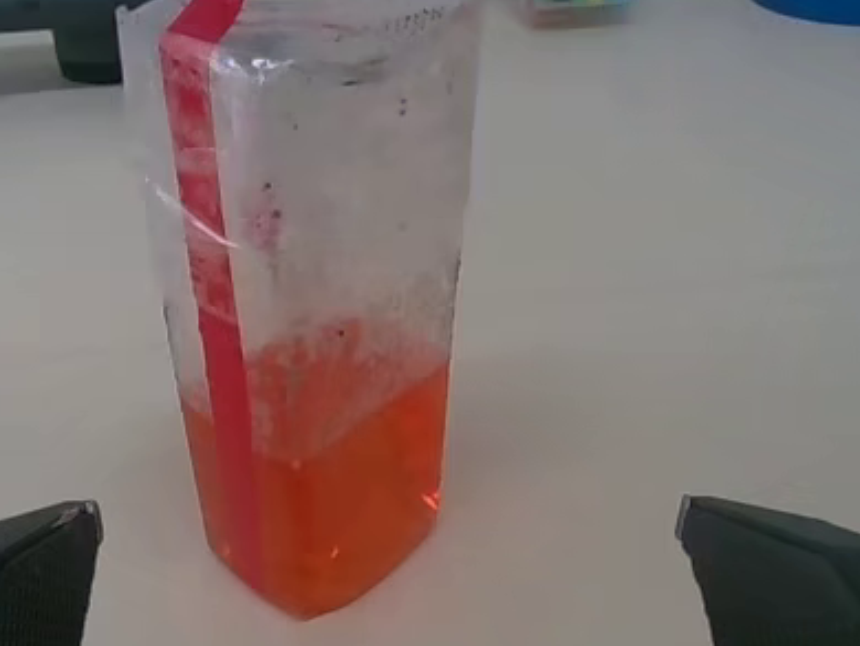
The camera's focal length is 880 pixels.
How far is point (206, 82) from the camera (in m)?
0.133
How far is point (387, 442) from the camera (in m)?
0.190
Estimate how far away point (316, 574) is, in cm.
19.7
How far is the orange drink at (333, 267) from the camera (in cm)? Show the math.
Physical span: about 6.1 cm
Edges: (157, 267), (459, 267)
Span in the image = 459 - 157 = 302 px
Distance from the camera = focal length * physical span / span in the image = 880 * 6.1 / 302 = 17.8 cm
